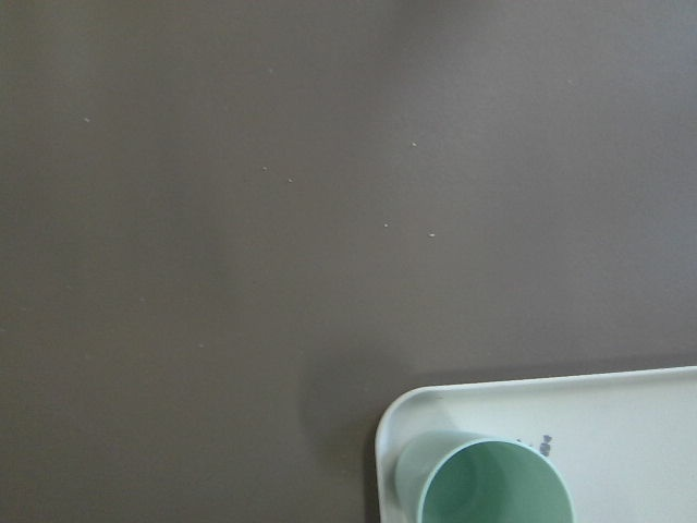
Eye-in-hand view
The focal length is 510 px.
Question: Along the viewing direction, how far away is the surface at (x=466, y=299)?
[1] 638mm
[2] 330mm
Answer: 2

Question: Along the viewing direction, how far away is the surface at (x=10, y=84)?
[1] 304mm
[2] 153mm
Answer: 1

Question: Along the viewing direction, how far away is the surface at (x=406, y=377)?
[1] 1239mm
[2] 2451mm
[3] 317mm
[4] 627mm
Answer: 3

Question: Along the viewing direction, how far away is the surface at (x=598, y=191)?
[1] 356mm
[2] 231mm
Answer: 1

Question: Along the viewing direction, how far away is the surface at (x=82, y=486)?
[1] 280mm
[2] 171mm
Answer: 1

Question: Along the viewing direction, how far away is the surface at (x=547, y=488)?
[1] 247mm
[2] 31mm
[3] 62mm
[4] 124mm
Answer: 1

